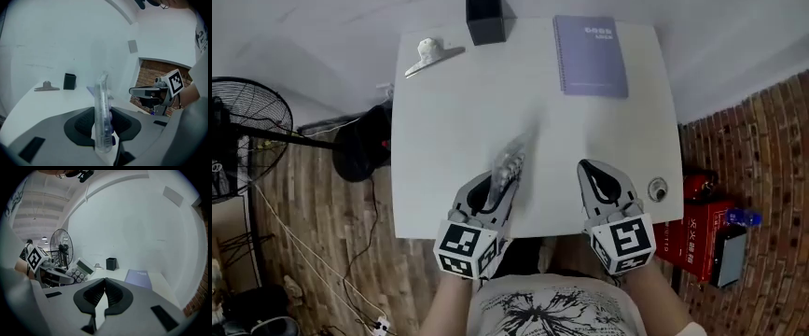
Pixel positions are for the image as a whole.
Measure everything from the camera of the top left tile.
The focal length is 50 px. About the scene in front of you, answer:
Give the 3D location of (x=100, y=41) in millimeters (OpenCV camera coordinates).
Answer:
(-42, -467, 489)

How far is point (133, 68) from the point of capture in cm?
83.4

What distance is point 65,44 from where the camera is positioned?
321mm

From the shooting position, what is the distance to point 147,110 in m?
0.74

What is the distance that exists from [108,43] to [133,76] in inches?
26.26

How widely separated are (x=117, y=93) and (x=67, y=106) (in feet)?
2.96

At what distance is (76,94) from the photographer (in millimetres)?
367

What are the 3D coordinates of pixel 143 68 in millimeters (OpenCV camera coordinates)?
(769, -271, 871)

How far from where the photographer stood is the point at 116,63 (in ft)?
2.42

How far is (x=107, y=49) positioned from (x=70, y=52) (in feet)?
1.38

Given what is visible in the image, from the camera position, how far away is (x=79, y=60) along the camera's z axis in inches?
17.34

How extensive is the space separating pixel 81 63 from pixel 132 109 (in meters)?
0.63

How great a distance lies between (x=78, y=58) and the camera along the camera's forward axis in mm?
430

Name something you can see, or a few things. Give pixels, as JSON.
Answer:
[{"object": "calculator", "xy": [102, 101]}]

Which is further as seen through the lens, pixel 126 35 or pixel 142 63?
pixel 142 63

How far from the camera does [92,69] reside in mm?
553

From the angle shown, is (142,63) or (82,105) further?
(142,63)

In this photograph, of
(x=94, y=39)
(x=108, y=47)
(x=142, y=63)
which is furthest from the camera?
(x=142, y=63)
